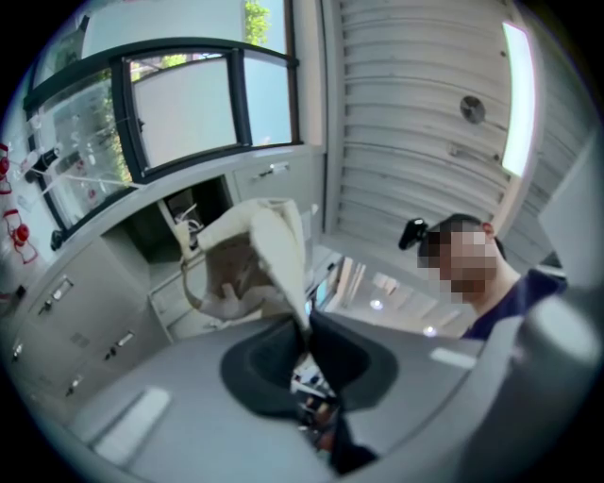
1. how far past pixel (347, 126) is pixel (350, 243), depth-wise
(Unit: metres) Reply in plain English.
Pixel (350, 243) is farther by 0.63 meters.
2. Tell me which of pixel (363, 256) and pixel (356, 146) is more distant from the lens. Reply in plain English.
The farther one is pixel (363, 256).
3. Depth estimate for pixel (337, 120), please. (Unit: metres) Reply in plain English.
Around 1.18 meters.
